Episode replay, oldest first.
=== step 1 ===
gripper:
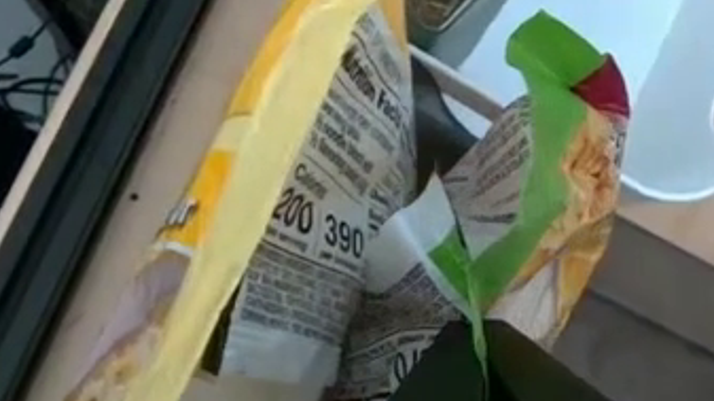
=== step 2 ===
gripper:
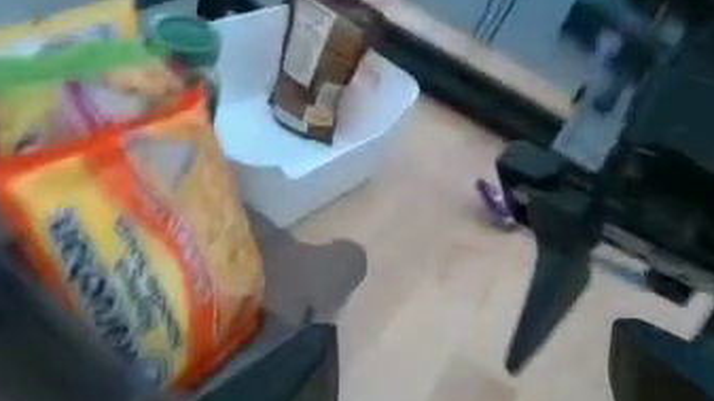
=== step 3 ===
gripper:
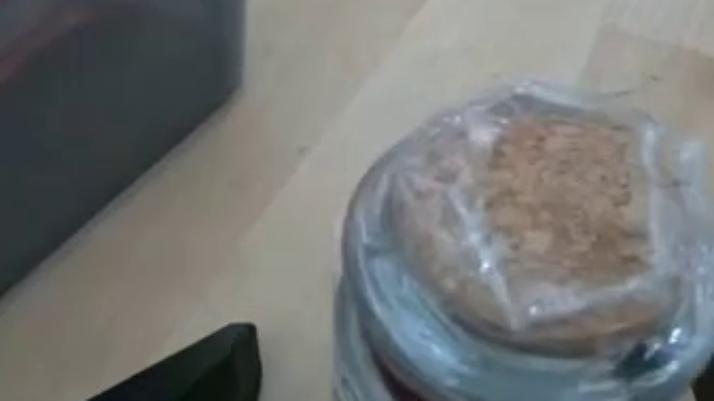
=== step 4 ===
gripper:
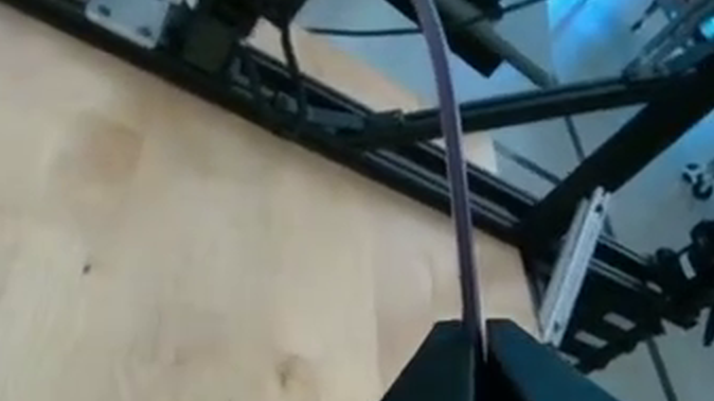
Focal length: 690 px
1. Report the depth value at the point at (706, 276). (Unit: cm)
75.9
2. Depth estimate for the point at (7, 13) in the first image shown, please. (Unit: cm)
110.0
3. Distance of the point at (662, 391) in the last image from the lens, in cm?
243.7
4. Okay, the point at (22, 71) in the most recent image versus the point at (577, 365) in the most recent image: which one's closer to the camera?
point at (22, 71) in the most recent image
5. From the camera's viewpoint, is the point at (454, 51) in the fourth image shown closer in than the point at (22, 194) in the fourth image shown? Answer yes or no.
No.
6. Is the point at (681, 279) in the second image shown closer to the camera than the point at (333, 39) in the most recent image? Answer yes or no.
Yes.
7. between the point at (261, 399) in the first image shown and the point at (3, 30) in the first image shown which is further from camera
point at (3, 30) in the first image shown
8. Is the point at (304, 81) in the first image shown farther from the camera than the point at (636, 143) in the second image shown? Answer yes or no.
No.
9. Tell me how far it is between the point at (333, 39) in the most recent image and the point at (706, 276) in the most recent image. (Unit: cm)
49.8
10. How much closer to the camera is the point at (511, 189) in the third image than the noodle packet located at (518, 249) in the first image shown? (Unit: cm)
4.2
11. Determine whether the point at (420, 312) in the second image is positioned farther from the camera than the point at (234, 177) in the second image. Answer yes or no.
Yes.
